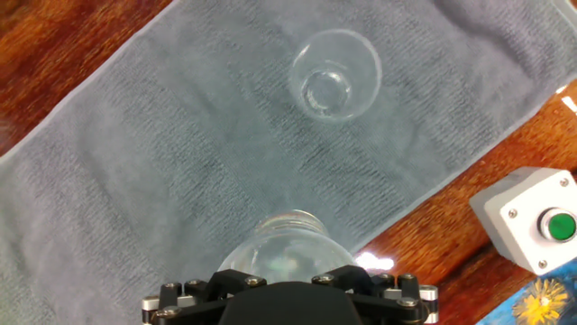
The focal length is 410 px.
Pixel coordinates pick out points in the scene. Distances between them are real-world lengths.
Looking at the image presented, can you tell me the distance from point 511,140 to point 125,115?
40.7 cm

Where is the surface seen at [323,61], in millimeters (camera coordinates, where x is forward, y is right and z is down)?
(424, 32, -110)

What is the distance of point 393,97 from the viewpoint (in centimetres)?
42.5

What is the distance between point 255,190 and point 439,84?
221mm

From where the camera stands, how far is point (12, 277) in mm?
442

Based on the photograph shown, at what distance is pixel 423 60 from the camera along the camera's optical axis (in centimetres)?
42.2

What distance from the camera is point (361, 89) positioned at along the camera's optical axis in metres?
0.424

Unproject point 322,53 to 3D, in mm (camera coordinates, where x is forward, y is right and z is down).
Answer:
(423, 31, -119)

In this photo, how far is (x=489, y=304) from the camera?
0.439 meters

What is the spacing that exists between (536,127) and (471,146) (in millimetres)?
72

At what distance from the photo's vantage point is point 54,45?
1.425ft

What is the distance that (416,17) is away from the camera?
0.421 m

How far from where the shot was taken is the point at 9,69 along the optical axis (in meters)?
0.436

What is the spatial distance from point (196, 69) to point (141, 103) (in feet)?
0.222

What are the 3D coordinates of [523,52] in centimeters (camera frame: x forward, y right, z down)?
(41.7, 23.6, -11.7)

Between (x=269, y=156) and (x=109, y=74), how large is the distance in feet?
0.617

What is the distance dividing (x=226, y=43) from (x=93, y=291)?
0.986 ft

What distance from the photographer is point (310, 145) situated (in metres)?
0.428
